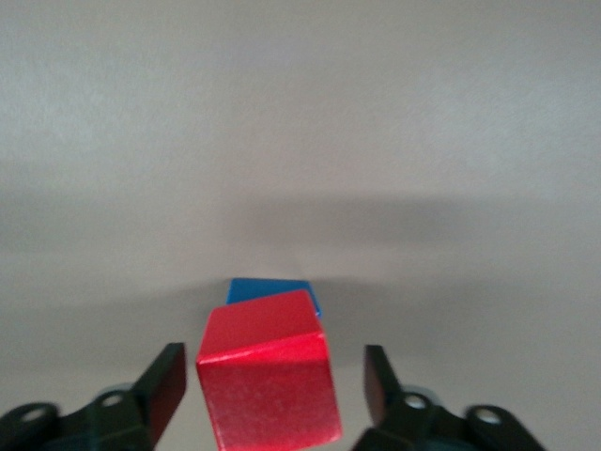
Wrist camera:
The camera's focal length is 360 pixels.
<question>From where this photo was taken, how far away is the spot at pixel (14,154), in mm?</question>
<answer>206</answer>
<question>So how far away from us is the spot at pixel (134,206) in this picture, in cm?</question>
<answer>21.9</answer>
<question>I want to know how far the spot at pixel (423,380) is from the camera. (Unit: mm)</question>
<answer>262</answer>
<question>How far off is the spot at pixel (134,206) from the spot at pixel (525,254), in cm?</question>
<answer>26.2</answer>
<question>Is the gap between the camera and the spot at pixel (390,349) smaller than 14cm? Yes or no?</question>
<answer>No</answer>
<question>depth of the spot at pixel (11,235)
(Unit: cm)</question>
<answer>21.4</answer>
